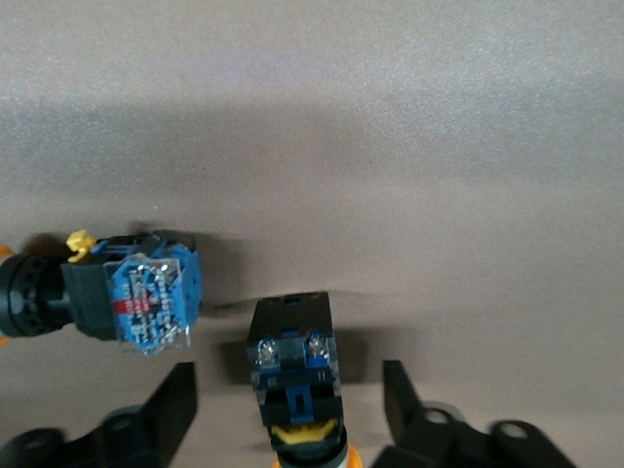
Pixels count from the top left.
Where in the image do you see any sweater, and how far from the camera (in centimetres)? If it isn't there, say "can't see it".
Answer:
can't see it
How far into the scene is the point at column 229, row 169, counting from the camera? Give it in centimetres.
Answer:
around 13.9 centimetres
